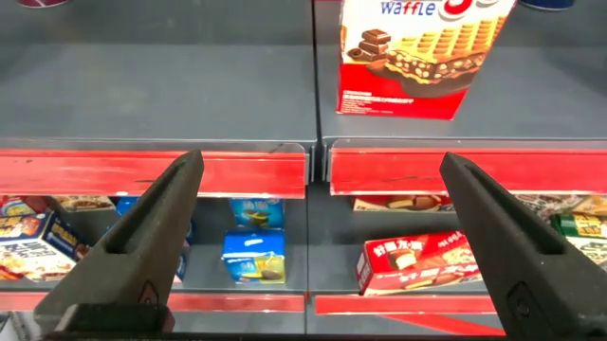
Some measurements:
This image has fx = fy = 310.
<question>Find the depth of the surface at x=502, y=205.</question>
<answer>9.5 cm.</answer>
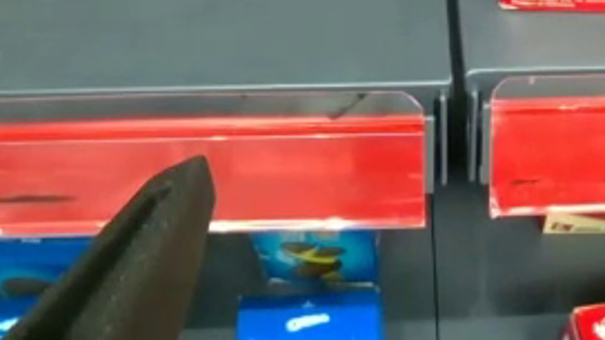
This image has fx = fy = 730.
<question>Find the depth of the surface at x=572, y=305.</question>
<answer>58.6 cm.</answer>
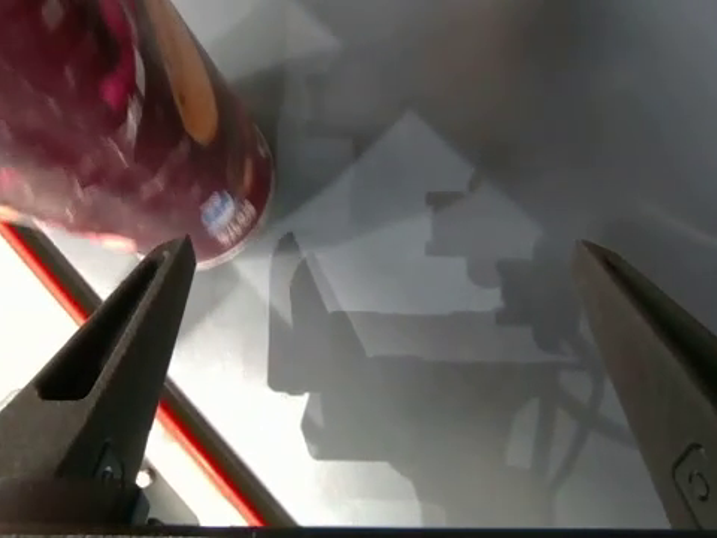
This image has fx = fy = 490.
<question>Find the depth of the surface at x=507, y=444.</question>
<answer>18.3 cm.</answer>
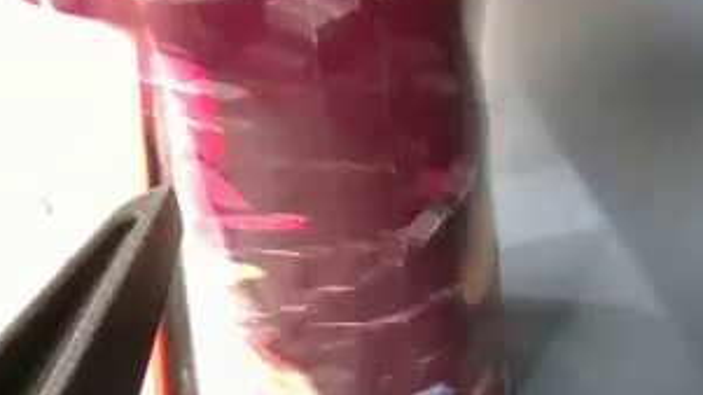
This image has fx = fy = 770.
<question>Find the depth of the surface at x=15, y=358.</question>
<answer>8.9 cm.</answer>
